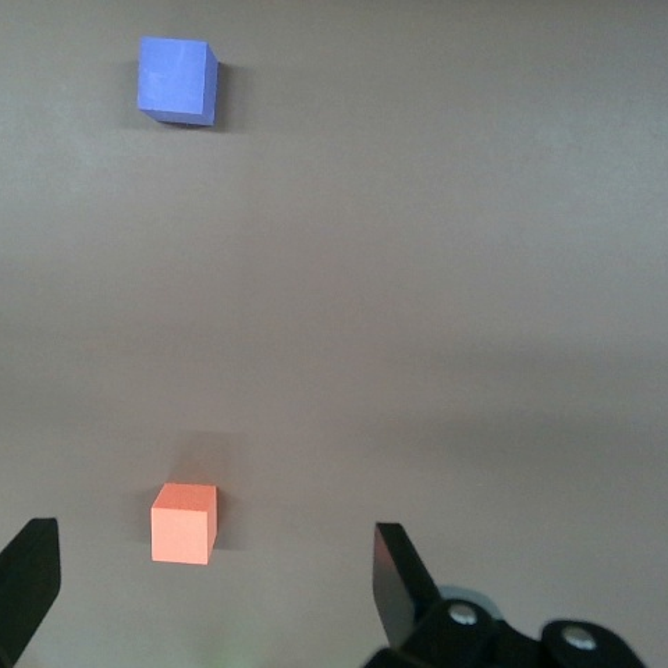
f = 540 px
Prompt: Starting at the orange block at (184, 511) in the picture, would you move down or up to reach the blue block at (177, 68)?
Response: Up

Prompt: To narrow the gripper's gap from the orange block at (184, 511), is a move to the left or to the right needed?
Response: Left

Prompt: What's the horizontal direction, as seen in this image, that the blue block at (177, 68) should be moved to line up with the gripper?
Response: Right

